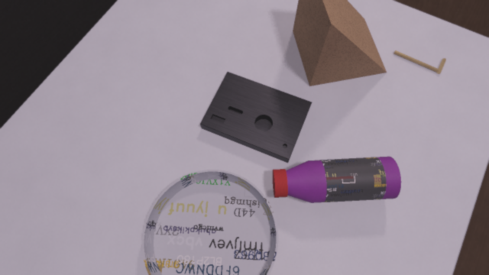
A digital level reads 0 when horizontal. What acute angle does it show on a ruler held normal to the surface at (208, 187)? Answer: approximately 90 deg
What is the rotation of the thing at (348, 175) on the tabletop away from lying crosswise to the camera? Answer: approximately 3 deg
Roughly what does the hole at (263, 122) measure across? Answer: approximately 2.1 cm
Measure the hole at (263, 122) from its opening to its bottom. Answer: approximately 1.3 cm
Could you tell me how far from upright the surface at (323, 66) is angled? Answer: approximately 0 deg
